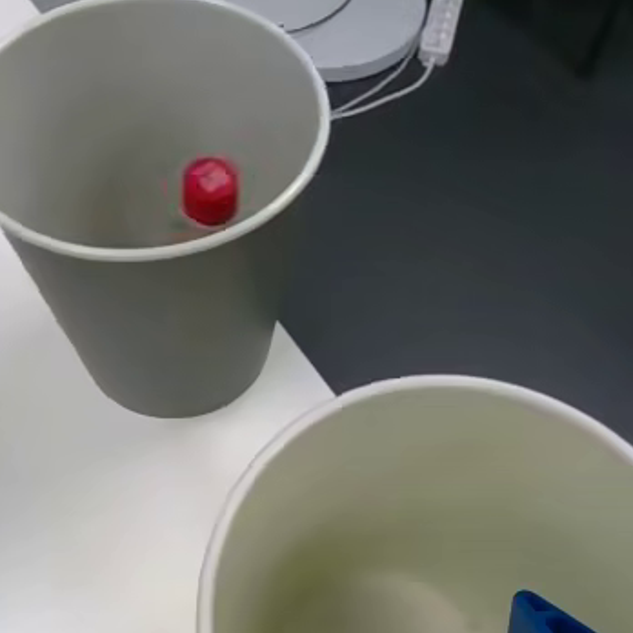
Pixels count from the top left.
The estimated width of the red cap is 1.2 in.
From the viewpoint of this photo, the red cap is 16.0 in away.
